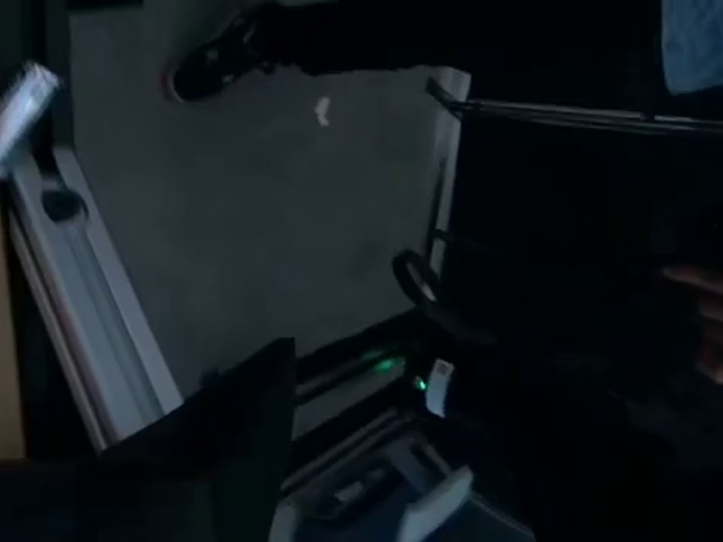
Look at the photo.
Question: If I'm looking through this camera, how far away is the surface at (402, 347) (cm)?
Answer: 32.3 cm

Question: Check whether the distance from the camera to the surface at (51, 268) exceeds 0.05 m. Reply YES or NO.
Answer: YES

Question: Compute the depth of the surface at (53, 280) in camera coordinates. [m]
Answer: 0.125 m

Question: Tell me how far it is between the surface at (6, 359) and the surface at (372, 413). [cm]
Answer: 20.6 cm

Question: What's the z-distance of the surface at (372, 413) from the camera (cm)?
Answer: 30.4 cm

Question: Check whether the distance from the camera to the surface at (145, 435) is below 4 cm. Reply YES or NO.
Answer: NO

